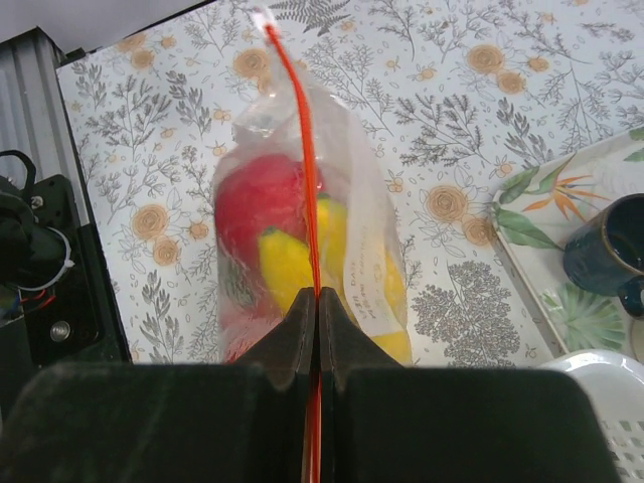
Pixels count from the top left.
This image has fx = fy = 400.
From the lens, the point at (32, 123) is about 473 mm away.
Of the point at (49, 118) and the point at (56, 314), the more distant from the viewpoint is the point at (49, 118).
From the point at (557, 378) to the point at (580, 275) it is 345 mm.
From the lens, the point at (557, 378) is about 33 mm away.
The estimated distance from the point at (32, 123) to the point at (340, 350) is 552 mm.
